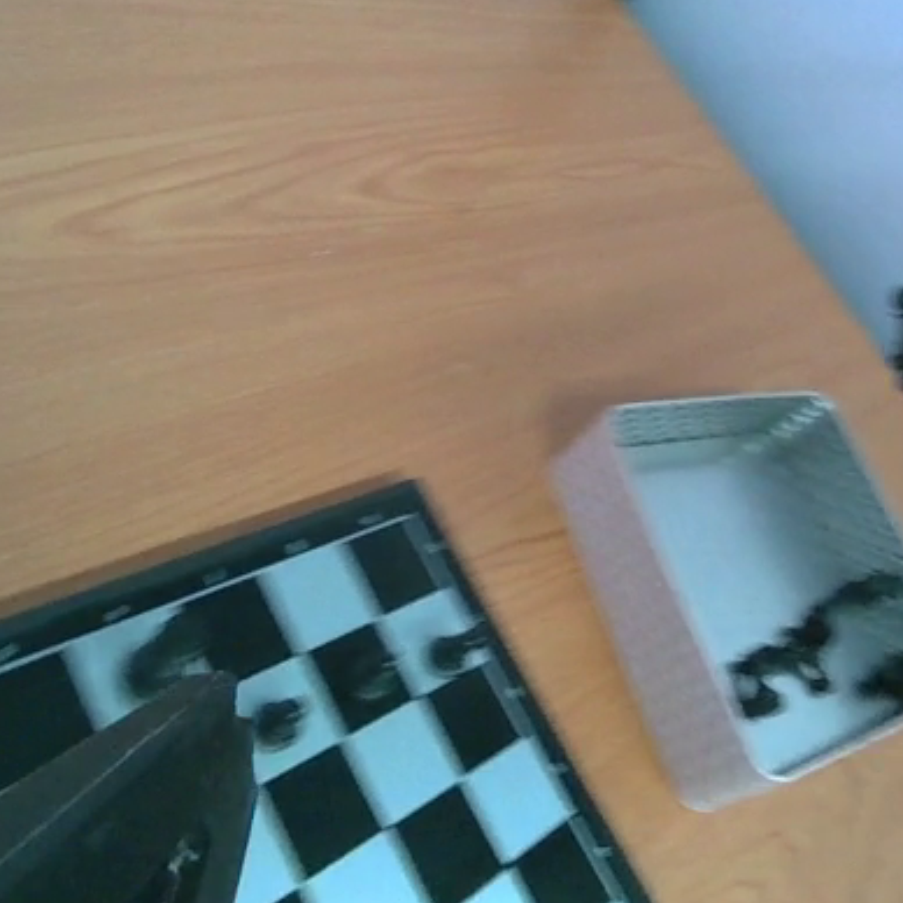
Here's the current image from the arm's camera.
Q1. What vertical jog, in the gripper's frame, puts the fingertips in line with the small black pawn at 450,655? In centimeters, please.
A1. Down by 15.1 cm

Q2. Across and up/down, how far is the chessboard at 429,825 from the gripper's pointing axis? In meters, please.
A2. Left by 0.053 m, then down by 0.181 m

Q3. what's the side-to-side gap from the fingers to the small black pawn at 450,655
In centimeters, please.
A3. Left by 5.1 cm

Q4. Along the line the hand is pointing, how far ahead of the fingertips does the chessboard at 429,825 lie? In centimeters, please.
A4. Around 14.2 cm

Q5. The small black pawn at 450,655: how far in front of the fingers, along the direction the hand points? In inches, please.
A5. Around 7.5 in

